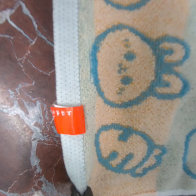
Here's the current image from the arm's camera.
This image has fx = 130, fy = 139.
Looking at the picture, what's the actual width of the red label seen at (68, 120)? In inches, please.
0.8 inches.
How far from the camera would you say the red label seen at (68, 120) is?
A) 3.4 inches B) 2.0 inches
A)
